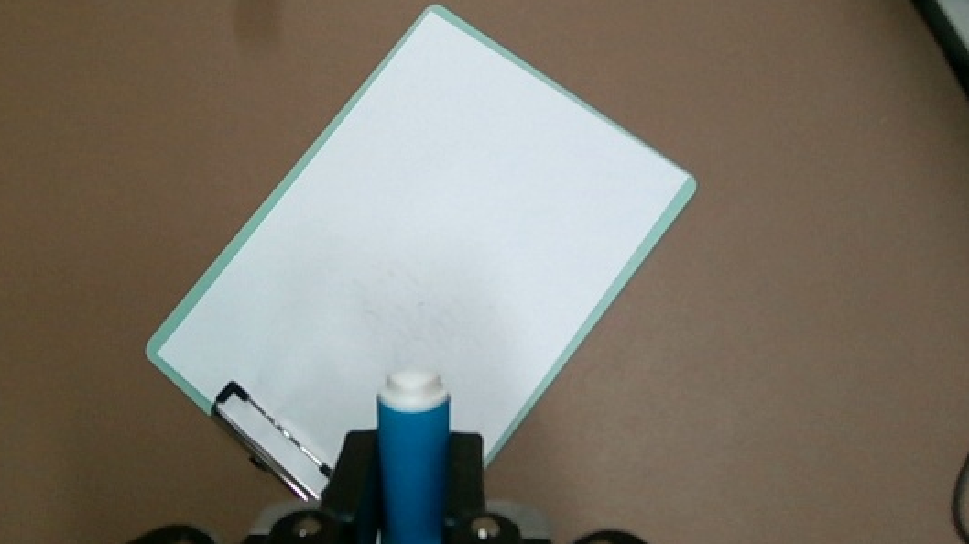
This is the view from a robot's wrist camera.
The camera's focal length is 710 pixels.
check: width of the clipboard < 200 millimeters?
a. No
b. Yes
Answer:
a. No
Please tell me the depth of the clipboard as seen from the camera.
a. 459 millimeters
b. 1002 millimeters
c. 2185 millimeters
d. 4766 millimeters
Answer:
a. 459 millimeters
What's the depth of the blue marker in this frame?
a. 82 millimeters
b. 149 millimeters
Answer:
b. 149 millimeters
